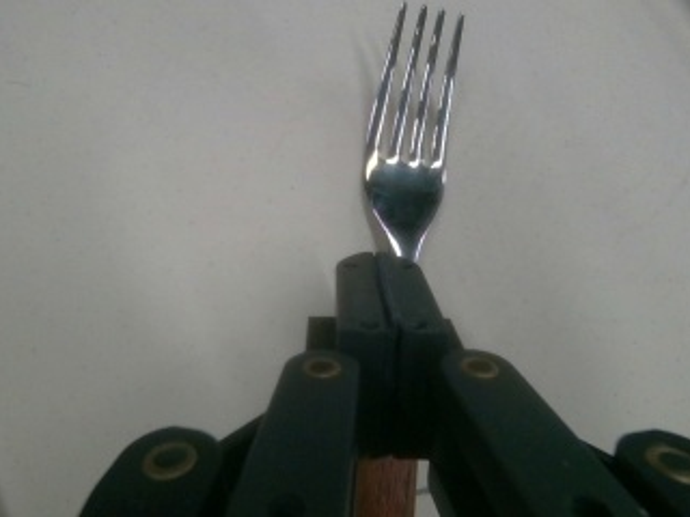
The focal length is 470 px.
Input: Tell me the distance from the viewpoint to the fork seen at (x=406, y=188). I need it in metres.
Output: I'd say 0.132 m.
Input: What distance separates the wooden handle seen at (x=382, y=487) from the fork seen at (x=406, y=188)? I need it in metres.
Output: They're about 0.079 m apart.
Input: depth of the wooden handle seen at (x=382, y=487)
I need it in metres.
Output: Roughly 0.084 m from the viewpoint.
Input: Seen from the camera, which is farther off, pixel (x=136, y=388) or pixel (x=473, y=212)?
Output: Pixel (x=473, y=212) is more distant.
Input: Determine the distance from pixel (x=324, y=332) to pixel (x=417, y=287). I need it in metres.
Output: approx 0.019 m
